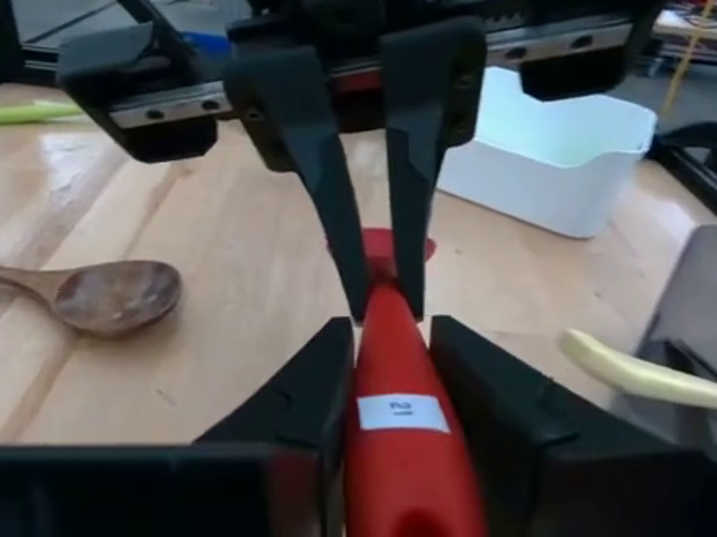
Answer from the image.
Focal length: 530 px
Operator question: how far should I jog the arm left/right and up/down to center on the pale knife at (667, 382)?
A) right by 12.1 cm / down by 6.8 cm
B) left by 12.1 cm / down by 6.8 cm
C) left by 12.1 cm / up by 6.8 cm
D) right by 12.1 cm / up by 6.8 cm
A
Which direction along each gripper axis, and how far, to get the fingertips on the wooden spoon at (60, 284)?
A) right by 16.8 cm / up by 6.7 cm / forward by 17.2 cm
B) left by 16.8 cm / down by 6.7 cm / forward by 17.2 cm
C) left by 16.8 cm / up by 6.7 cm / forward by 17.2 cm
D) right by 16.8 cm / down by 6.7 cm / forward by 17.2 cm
B
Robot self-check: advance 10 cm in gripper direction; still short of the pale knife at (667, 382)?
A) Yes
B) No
B
